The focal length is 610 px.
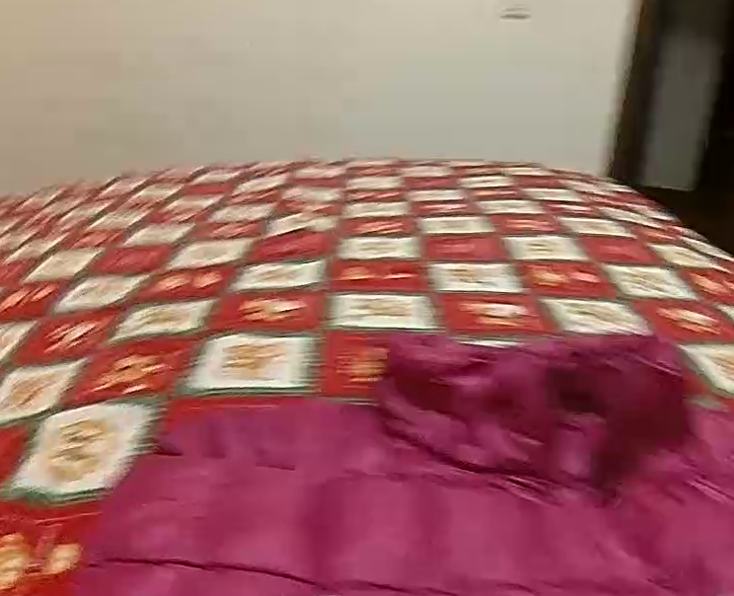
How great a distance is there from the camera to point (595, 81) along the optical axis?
199.3 cm

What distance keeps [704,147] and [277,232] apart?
3.738m

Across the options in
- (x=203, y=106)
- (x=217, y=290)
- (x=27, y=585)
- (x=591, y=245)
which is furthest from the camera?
(x=203, y=106)

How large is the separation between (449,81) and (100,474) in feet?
6.214

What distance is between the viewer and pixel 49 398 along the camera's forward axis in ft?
1.281

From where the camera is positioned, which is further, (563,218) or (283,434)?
(563,218)

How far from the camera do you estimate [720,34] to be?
320.1 centimetres

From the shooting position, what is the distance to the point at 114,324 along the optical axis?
495 mm

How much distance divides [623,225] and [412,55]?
1367 mm

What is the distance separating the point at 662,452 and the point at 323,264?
0.392m

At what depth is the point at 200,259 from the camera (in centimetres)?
63.4

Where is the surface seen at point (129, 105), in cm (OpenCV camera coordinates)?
(-81.8, -67.3, 187.9)

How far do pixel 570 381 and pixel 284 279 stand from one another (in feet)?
1.114

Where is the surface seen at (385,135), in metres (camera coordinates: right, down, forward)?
(0.041, -0.551, 2.022)

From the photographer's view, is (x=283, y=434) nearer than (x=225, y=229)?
Yes

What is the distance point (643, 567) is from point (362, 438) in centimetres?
14.8

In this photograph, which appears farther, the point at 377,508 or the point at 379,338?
the point at 379,338

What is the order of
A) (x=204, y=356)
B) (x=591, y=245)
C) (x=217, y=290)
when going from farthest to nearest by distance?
(x=591, y=245)
(x=217, y=290)
(x=204, y=356)

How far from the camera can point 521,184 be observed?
3.248ft

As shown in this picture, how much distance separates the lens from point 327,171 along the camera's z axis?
1074 mm

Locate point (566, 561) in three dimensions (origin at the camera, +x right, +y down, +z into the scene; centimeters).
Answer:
(8.0, 10.7, 22.1)

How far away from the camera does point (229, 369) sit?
411mm

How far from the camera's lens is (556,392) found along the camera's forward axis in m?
0.284
